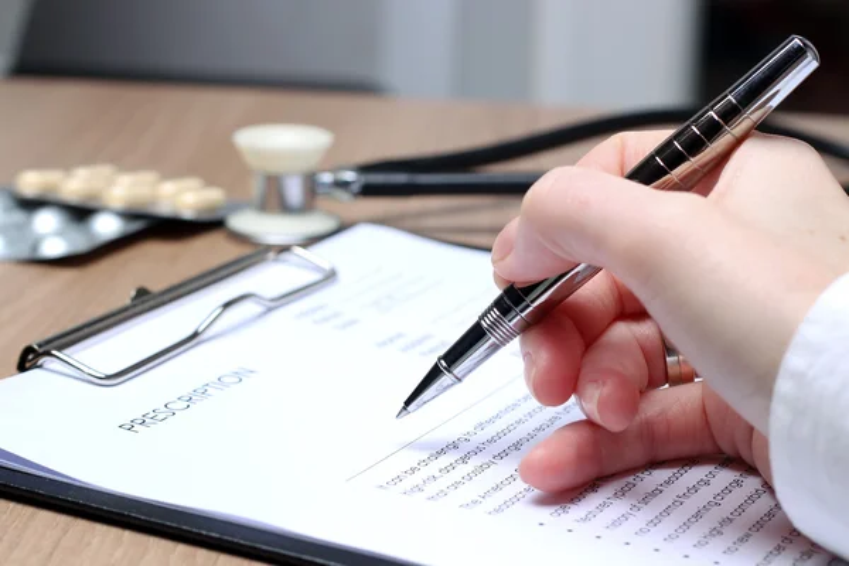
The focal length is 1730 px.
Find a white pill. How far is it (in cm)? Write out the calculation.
Location: (129, 195)
Opposite edges: (101, 197), (154, 193)
Size in the image = √((154 - 101)² + (197 - 193)²) = 53 px
Physical size ≈ 1.8 cm
Depth = focal length · physical size / size in the image = 1730 · 1.8 / 53 = 58.8 cm
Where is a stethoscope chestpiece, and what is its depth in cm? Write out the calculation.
Location: (282, 184)
Opposite edges: (282, 245), (283, 123)
Size in the image = √((283 - 282)² + (245 - 123)²) = 122 px
Physical size ≈ 4.1 cm
Depth = focal length · physical size / size in the image = 1730 · 4.1 / 122 = 58.1 cm
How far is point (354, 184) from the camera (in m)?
0.61
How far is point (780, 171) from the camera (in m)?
0.38
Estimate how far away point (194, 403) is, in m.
0.43
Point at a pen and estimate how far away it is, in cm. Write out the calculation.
Location: (648, 171)
Opposite edges: (396, 418), (810, 44)
Size in the image = √((810 - 396)² + (418 - 44)²) = 558 px
Physical size ≈ 12.7 cm
Depth = focal length · physical size / size in the image = 1730 · 12.7 / 558 = 39.4 cm
